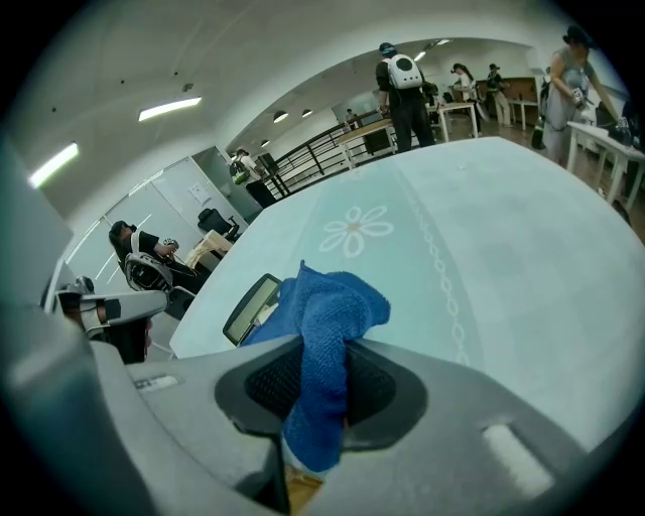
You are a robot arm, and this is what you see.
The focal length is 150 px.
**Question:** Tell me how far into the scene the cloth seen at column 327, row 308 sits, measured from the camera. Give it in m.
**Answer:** 0.088

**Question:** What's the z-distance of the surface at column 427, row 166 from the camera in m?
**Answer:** 0.329

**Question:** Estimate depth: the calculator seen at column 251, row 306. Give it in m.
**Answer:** 0.212

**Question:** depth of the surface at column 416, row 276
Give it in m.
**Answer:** 0.168

